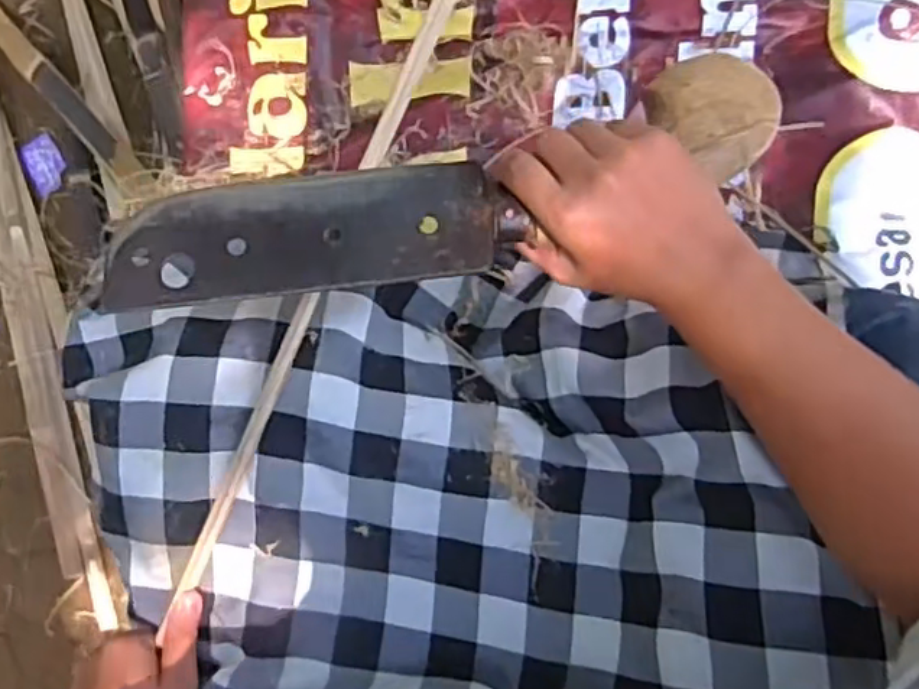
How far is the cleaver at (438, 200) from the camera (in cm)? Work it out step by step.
Edge pixels: (97, 296), (780, 112)
Actual size ≈ 38.6 cm
Size in the image = sqrt((780 - 97)^2 + (296 - 112)^2) = 707 px
Focal length ≈ 830 px
Depth = focal length * actual size / size in the image = 830 * 38.6 / 707 = 45.3 cm
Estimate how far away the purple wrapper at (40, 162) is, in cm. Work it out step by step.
Edge pixels: (32, 137), (56, 192)
Actual size ≈ 8.8 cm
Size in the image = sqrt((56 - 32)^2 + (192 - 137)^2) = 60 px
Depth = focal length * actual size / size in the image = 830 * 8.8 / 60 = 121.7 cm
